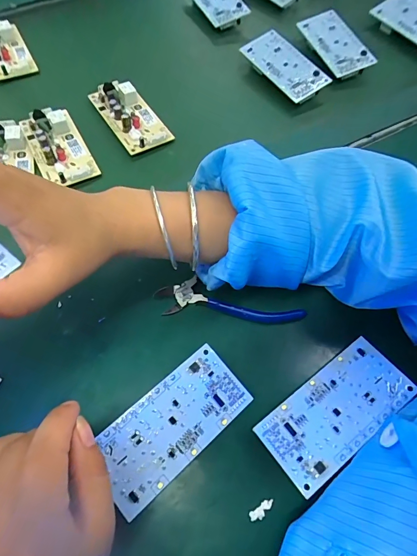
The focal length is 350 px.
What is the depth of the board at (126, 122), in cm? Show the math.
Endpoints: (104, 82), (154, 148)
Real size ≈ 9.3 cm
Size in the image = √((154 − 104)² + (148 − 82)²) = 83 px
Distance = focal length × real size / size in the image = 350 × 9.3 / 83 = 39.2 cm
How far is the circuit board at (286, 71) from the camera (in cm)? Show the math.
Endpoints: (252, 40), (315, 94)
Real size ≈ 10.4 cm
Size in the image = √((315 − 252)² + (94 − 40)²) = 83 px
Distance = focal length × real size / size in the image = 350 × 10.4 / 83 = 43.9 cm
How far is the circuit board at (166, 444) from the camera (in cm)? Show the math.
Endpoints: (234, 376), (113, 498)
Real size ≈ 12.3 cm
Size in the image = √((234 − 113)² + (498 − 376)²) = 172 px
Distance = focal length × real size / size in the image = 350 × 12.3 / 172 = 25.0 cm
